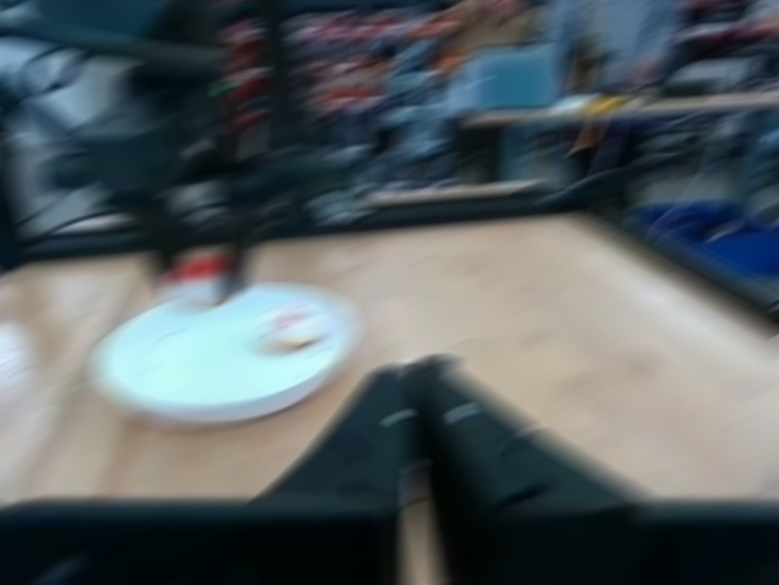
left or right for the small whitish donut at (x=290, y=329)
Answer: left
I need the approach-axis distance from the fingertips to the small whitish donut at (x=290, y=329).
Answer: 33.3 centimeters
